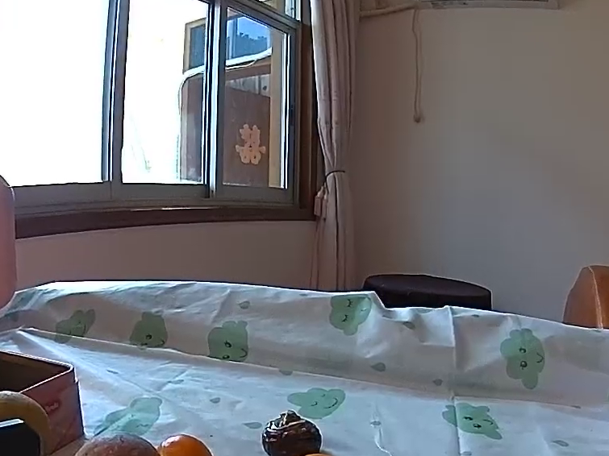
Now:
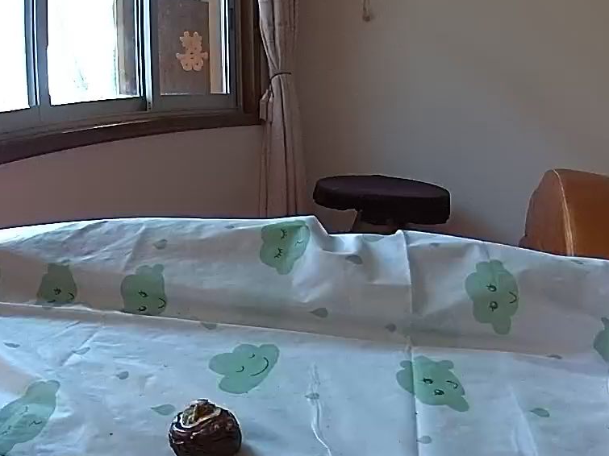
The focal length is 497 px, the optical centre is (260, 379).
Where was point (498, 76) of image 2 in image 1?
[538, 176]
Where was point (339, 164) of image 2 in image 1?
[388, 263]
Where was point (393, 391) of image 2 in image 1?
[440, 423]
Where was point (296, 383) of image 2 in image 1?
[361, 414]
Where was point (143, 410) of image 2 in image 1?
[235, 424]
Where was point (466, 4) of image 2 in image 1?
[509, 105]
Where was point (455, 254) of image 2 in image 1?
[492, 324]
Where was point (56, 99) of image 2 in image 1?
[126, 177]
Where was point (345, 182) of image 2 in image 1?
[393, 280]
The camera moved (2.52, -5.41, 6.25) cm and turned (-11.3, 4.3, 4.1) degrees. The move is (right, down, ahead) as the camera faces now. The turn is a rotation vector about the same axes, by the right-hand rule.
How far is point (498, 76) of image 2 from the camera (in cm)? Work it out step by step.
In image 1: (538, 176)
Lens distortion: too large to triangulate
Depth ≈ 179.2 cm
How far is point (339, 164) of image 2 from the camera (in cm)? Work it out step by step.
In image 1: (388, 263)
Lens distortion: too large to triangulate
Depth ≈ 237.3 cm
